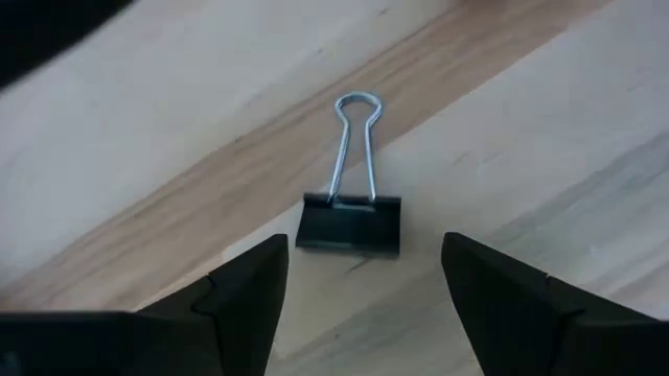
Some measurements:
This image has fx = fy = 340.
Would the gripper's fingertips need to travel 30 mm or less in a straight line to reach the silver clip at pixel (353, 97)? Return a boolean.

false

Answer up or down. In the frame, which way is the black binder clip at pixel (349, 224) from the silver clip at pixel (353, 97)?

down

